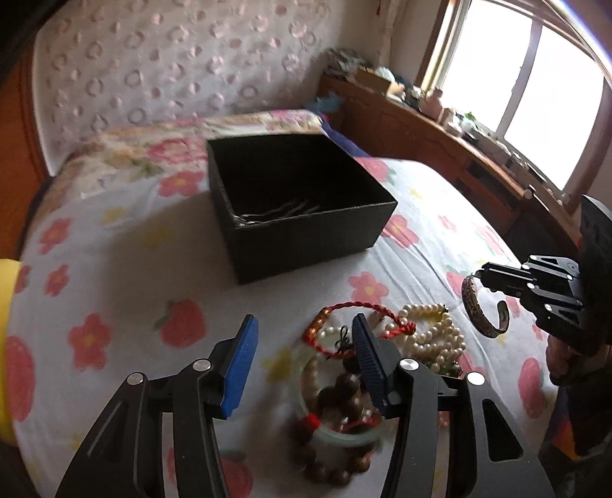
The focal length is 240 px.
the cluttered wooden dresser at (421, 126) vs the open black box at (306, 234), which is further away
The cluttered wooden dresser lies farther out.
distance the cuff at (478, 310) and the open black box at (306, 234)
roughly 137 millimeters
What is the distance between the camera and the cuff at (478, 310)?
135 millimeters.
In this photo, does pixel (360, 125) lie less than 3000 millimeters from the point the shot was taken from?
Yep.
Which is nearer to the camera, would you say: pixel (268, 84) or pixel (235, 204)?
Pixel (235, 204), by the look of it.
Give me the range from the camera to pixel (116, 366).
That's 104 millimeters.
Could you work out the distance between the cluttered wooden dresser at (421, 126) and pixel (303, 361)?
1531 millimeters or so.
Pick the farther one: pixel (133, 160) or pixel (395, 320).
Pixel (133, 160) sits farther back.
